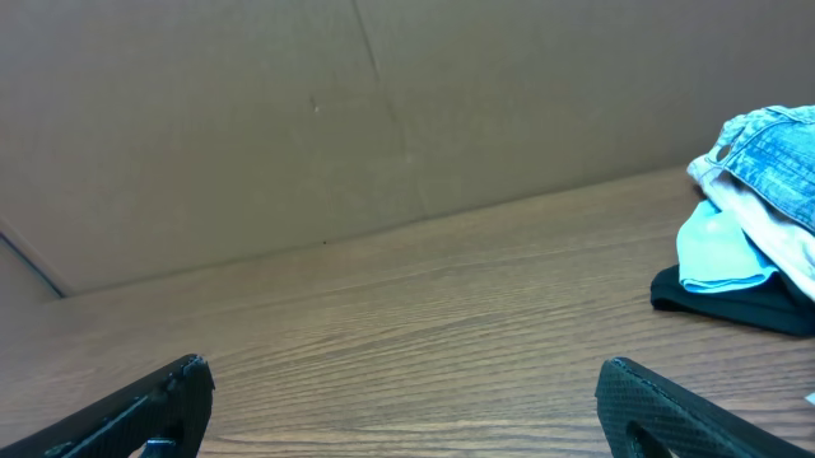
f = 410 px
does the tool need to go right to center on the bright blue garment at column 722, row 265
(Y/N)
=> Y.
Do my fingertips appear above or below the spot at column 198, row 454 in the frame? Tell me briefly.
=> In the frame, the fingertips are above the spot at column 198, row 454.
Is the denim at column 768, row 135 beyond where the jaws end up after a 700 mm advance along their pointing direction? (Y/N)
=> N.
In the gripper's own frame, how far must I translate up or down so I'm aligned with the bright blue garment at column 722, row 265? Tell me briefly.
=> You'd move 88 mm down.
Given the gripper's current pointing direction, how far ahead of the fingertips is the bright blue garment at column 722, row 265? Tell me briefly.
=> Still 208 mm.
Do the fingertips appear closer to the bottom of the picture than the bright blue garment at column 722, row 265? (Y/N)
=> Y.
